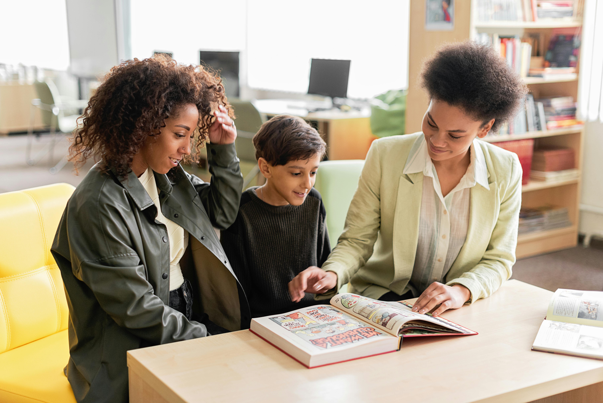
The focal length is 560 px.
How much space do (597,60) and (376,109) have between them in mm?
1467

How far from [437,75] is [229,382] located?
95 cm

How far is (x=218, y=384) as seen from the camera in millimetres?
971

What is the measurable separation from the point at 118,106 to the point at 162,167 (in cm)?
17

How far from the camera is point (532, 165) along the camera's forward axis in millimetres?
3879

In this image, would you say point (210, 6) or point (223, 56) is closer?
point (223, 56)

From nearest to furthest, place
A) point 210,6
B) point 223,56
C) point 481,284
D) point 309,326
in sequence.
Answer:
point 309,326, point 481,284, point 223,56, point 210,6

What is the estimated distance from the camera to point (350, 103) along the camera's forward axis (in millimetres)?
5285

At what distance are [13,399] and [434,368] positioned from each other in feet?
3.11

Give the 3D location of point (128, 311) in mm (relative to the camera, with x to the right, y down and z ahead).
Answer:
(-365, 232, 1186)

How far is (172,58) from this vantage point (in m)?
1.37

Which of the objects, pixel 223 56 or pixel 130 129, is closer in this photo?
pixel 130 129

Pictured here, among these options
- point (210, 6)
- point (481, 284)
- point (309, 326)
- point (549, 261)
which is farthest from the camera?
point (210, 6)

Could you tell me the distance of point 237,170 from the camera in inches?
59.8

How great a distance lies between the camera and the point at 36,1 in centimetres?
822

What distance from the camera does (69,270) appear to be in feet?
4.06

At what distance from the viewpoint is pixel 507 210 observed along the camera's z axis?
157 centimetres

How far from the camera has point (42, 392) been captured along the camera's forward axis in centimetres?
128

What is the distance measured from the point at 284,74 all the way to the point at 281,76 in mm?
53

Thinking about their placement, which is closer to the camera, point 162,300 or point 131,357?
point 131,357

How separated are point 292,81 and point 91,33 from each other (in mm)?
3323

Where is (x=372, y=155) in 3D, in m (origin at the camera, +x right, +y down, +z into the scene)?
(0.21, -0.14, 1.67)

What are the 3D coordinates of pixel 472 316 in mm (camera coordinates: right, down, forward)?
(401, 268, 1312)
